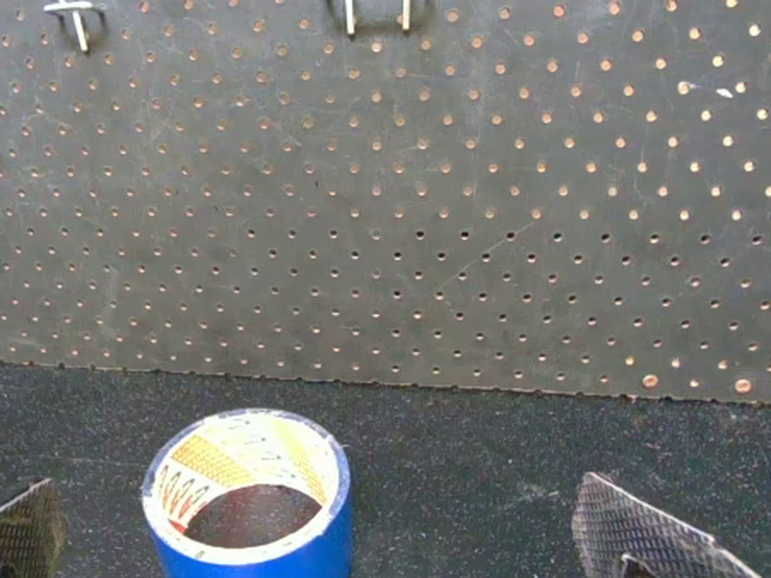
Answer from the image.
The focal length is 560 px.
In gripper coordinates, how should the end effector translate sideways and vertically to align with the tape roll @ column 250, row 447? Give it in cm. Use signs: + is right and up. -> (-4, -12)
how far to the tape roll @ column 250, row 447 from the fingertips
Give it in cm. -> 19
